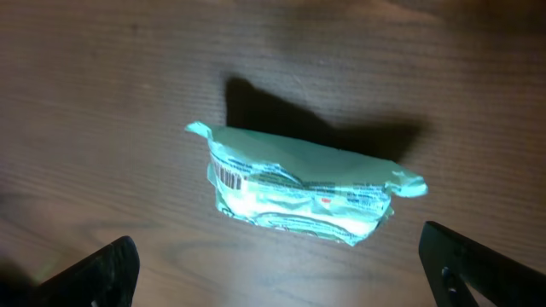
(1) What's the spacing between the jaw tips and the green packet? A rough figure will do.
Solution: 5 centimetres
